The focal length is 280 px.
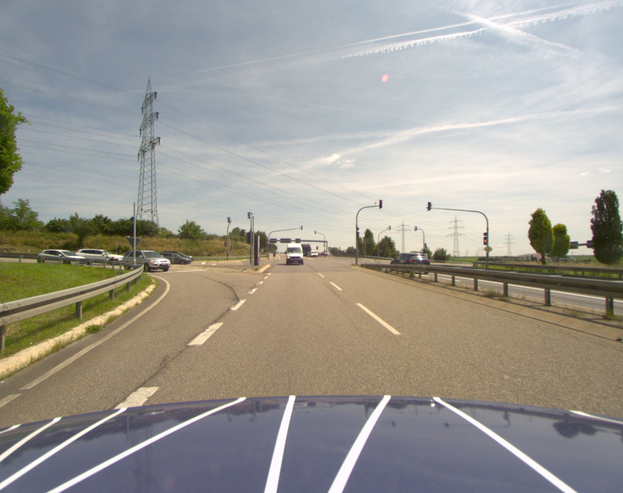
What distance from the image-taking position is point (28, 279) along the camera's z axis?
10.8m

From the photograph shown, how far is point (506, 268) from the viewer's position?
28488 mm

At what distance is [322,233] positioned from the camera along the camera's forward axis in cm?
7013

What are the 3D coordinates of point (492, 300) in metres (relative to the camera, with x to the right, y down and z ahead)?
(5.12, 1.55, 8.39)

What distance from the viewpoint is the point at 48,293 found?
9274 millimetres

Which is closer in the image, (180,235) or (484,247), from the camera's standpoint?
(484,247)

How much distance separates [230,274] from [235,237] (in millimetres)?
56709

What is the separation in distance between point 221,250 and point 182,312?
56.2m

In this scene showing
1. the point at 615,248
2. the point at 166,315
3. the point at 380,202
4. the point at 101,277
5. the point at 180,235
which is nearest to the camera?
the point at 166,315

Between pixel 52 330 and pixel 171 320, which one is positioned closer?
pixel 52 330

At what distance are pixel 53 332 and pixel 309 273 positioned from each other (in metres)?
16.4

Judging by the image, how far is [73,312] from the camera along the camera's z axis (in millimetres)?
5403

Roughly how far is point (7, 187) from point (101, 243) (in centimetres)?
5010

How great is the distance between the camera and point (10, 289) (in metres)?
8.98

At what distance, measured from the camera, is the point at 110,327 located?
5.87 meters

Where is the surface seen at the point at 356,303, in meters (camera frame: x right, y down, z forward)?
(1.34, 1.78, 8.86)

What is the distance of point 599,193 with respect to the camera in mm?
42812

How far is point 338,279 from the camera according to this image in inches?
624

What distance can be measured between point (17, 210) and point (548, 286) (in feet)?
239

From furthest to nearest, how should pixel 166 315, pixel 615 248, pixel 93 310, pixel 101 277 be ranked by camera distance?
1. pixel 615 248
2. pixel 101 277
3. pixel 166 315
4. pixel 93 310

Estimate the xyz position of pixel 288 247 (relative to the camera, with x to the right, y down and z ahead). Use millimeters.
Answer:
(-2977, 148, 33570)

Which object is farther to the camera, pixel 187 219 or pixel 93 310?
pixel 187 219

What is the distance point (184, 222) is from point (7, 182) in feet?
194
